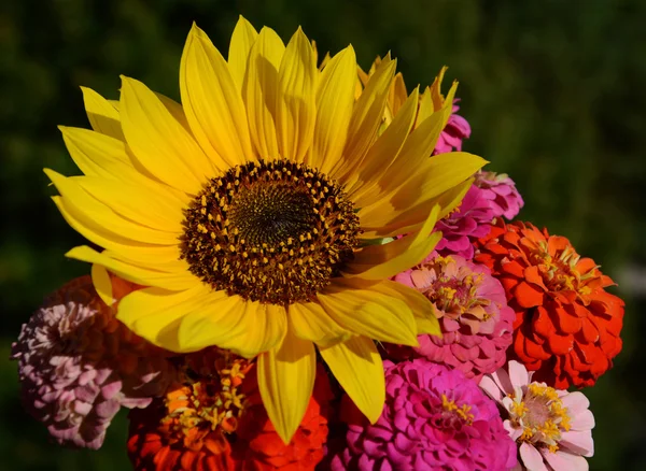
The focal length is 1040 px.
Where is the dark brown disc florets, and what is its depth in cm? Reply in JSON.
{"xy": [269, 231], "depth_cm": 39.5}
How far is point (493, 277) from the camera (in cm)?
36.3
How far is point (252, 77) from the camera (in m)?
0.389
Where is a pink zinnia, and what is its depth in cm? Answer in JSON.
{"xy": [84, 365], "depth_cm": 33.3}
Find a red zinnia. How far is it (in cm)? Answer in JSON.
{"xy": [555, 304], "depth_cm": 36.2}
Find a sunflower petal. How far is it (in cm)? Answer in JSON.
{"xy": [213, 102], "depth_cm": 38.8}
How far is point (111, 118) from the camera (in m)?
0.374
